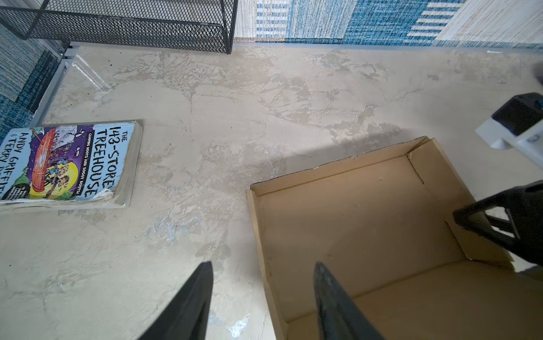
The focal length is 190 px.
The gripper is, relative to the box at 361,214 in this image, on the left.
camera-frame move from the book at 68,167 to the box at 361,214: 431 mm to the right, 66 mm down and 8 mm forward
